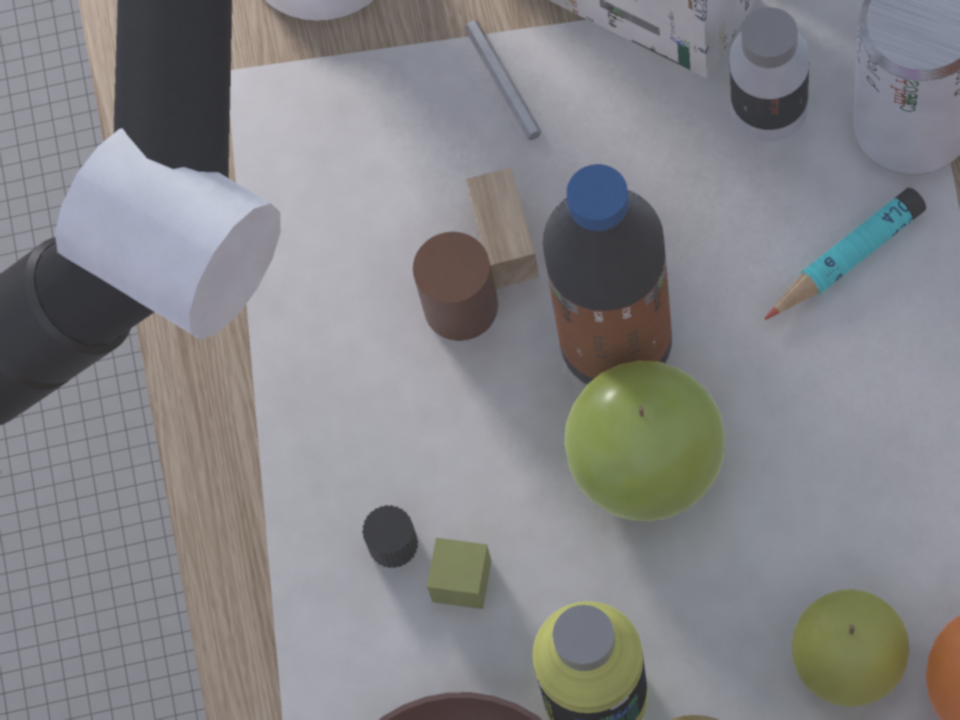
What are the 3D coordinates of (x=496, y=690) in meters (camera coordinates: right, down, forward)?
(0.009, 0.173, 1.543)

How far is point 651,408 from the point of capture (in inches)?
59.49

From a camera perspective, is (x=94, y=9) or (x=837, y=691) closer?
(x=837, y=691)

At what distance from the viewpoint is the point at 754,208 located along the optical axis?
1.632 metres

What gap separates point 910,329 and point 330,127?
0.347m

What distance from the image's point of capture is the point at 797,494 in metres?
1.568

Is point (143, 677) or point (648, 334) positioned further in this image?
point (143, 677)

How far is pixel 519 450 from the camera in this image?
1592 millimetres

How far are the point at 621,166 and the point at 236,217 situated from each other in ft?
1.327

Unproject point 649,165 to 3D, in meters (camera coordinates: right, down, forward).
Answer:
(0.095, -0.109, 1.648)

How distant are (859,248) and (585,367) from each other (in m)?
0.165

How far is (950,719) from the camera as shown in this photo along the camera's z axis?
57.98 inches

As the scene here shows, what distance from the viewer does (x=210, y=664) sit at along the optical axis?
1.565 metres

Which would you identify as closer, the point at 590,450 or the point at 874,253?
the point at 590,450

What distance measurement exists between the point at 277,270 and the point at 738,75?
0.278m

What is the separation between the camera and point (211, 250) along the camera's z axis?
1285 mm

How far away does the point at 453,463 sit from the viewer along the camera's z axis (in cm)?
159.3
